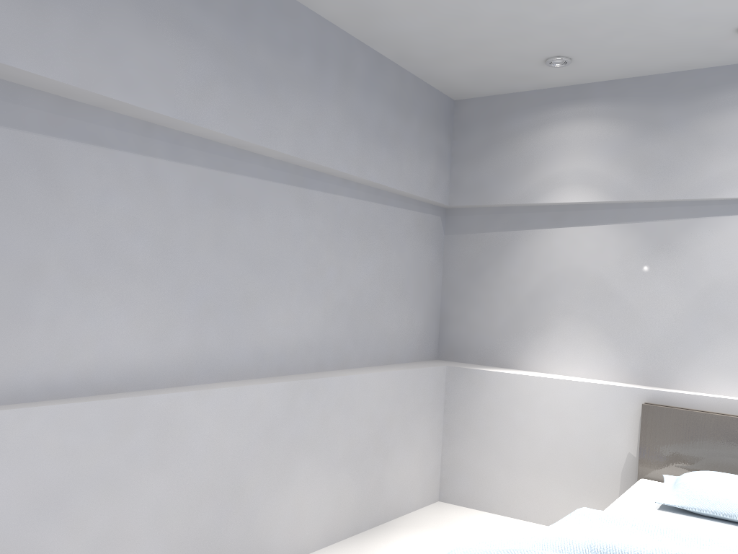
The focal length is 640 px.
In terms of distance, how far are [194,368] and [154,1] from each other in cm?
151

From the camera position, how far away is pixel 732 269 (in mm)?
3571

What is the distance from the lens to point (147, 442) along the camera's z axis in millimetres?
2533

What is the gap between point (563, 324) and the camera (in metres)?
4.11

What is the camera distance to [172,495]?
2632mm

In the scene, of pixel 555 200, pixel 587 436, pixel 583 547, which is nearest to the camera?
pixel 583 547

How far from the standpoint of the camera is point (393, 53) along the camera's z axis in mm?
3717

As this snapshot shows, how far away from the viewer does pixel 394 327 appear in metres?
4.15

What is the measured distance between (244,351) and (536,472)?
2035 millimetres

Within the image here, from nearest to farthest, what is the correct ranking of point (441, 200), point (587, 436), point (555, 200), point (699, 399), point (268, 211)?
point (268, 211) < point (699, 399) < point (587, 436) < point (555, 200) < point (441, 200)

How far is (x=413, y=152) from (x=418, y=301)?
3.30ft

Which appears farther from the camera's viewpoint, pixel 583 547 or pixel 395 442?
pixel 395 442

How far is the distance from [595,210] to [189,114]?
2603 mm

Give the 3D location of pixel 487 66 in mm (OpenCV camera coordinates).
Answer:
(709, -1260, 3822)

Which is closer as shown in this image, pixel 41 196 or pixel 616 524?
pixel 41 196

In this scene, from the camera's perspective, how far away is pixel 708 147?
3.62 metres

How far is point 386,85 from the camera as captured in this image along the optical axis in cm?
379

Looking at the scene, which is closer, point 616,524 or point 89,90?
point 89,90

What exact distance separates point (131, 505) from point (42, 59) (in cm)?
165

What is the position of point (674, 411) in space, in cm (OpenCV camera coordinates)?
(167, 74, 351)

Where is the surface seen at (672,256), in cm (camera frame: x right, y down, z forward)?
(178, -12, 375)

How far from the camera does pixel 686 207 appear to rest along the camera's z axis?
373cm

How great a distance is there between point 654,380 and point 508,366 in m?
0.92
